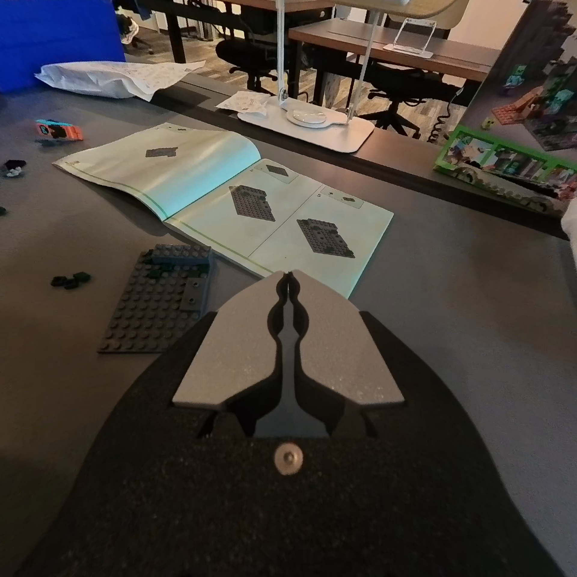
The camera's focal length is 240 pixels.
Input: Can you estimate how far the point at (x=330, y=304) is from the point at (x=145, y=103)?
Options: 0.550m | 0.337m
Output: 0.550m
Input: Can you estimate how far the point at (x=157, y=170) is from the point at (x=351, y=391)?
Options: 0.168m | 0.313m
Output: 0.313m
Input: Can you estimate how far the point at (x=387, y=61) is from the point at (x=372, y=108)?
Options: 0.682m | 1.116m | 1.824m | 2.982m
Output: 1.824m
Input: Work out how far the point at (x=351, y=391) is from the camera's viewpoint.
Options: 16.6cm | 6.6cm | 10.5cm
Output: 6.6cm
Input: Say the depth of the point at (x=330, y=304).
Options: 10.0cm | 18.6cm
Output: 10.0cm
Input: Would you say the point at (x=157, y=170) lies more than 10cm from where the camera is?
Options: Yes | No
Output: Yes
